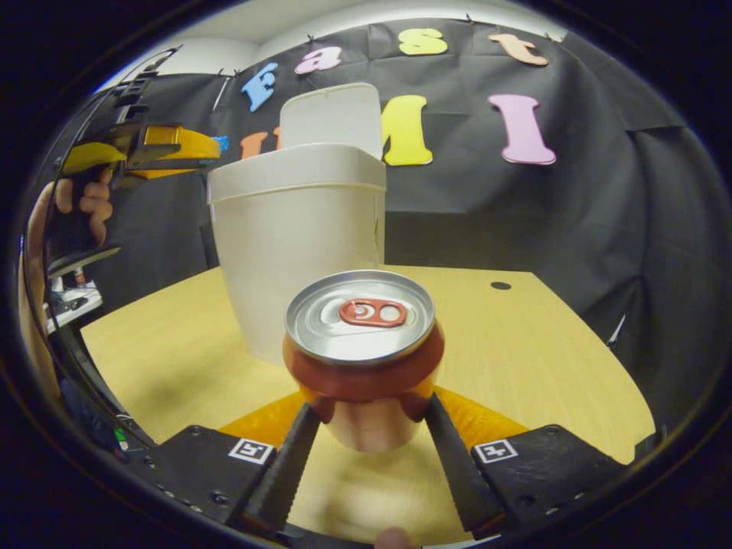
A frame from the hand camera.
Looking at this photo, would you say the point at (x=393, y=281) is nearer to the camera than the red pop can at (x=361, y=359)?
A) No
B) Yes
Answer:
A
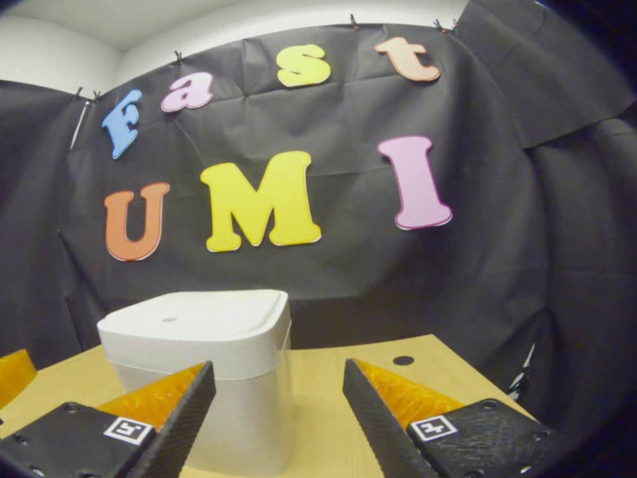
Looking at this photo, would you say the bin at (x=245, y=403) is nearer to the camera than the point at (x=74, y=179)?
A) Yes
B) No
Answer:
A
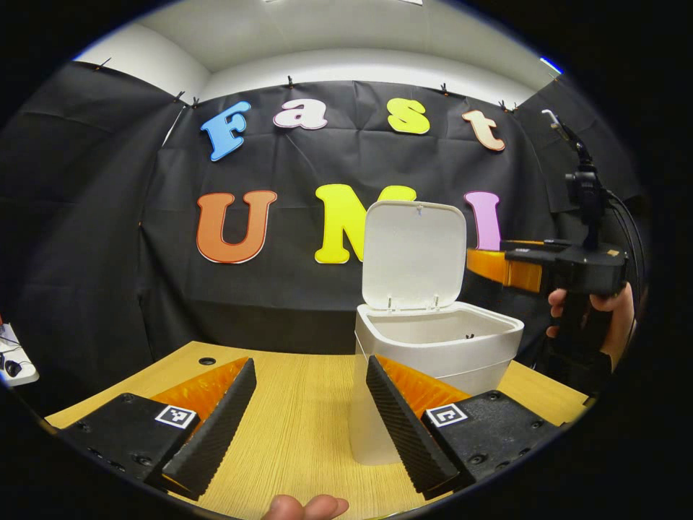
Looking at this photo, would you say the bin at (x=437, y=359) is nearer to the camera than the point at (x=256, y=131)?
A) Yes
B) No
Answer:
A
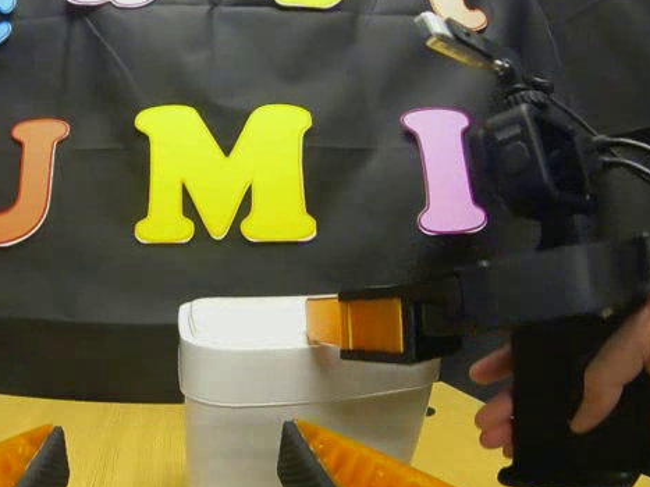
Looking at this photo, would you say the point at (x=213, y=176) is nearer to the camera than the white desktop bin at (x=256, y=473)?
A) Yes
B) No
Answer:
B
